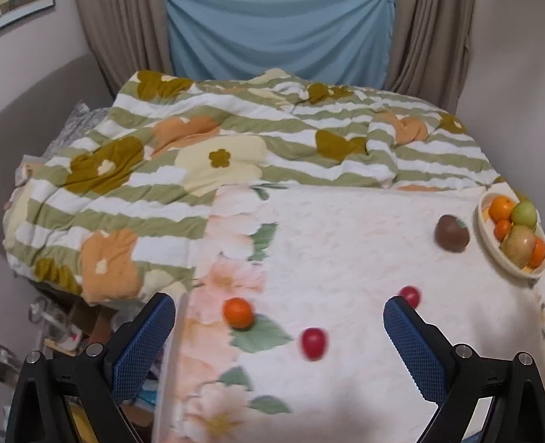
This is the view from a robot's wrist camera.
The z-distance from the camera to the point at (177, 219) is sixty-three centimetres.
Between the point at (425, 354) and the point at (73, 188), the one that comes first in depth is the point at (425, 354).
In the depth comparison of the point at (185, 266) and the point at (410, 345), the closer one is the point at (410, 345).
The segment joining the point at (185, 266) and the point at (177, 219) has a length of fifteen centimetres.
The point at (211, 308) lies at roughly twenty-nine centimetres from the camera.
